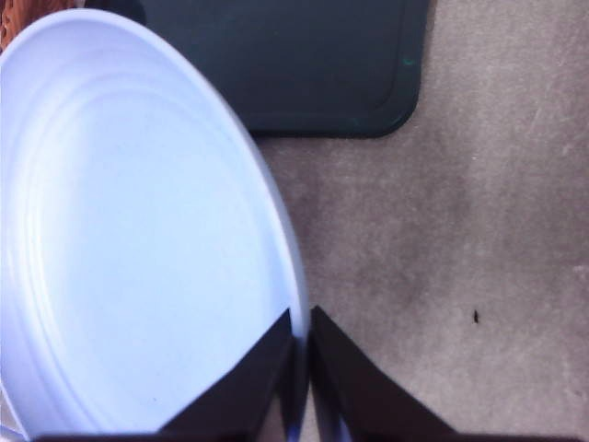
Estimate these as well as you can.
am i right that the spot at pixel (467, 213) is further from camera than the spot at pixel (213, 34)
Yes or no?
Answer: No.
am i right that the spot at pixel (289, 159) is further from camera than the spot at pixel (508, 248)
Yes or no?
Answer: Yes.
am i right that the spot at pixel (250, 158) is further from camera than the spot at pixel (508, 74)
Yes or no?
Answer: No.
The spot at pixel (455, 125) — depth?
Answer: 8.5 inches.
